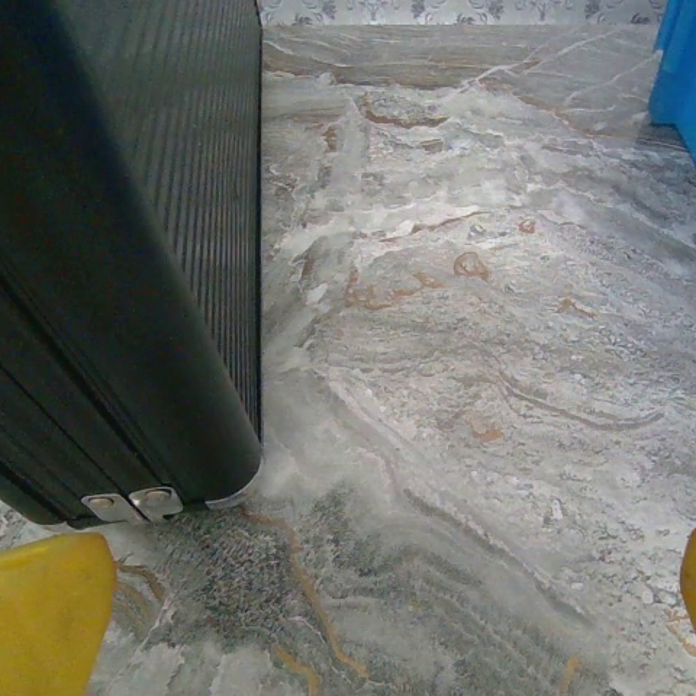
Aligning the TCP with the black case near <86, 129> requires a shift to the left.
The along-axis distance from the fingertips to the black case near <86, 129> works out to 1.2 cm.
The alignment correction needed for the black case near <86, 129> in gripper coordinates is 4.2 cm to the left and 6.6 cm up.
